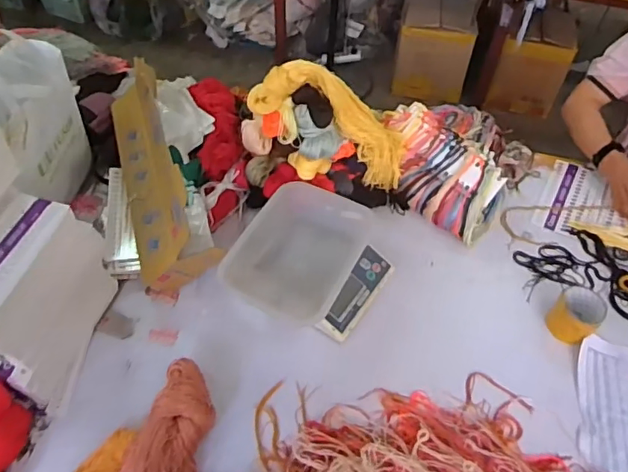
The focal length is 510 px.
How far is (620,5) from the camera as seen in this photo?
1966 mm

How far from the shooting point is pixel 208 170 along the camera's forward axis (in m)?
1.07

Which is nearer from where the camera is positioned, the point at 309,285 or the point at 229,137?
the point at 309,285

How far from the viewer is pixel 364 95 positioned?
2.42m

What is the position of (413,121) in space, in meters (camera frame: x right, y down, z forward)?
(0.220, -0.254, 1.131)

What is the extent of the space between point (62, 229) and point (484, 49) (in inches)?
79.56

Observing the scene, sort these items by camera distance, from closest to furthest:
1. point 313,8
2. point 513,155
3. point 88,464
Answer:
point 88,464, point 513,155, point 313,8

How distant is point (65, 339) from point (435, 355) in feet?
2.13

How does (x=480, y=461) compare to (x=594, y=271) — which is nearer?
(x=480, y=461)

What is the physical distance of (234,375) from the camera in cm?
88.7

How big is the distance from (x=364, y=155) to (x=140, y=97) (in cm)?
49.0

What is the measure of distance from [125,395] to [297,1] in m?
2.17

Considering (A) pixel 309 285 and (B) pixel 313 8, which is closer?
(A) pixel 309 285

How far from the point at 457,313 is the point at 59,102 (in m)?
0.87

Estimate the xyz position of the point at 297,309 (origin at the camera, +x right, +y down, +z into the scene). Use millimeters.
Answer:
(-29, 133, 942)

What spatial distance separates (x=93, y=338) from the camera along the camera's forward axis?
0.94m

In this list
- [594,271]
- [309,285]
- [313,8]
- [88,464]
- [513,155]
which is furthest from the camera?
[313,8]

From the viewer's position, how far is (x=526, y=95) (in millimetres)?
2344

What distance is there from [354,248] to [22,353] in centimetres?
56.9

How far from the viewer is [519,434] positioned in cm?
87.4

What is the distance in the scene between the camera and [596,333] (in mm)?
974

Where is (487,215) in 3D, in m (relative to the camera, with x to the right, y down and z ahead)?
(0.395, -0.046, 1.157)

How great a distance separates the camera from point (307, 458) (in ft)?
2.71
